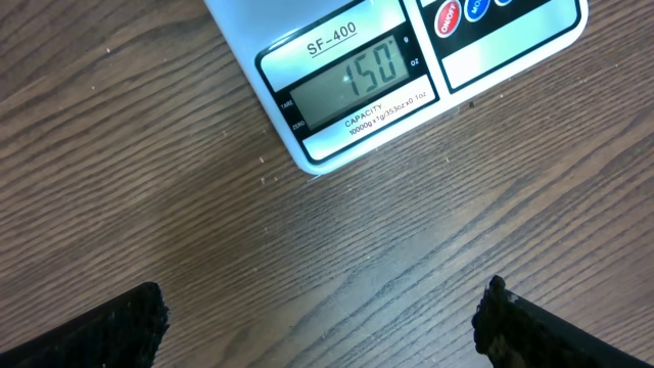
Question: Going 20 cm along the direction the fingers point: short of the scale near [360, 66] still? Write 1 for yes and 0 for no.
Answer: 0

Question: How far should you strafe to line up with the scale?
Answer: 1.5 cm to the right, roughly.

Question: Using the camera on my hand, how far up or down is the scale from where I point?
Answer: Estimate: 5.4 cm up.

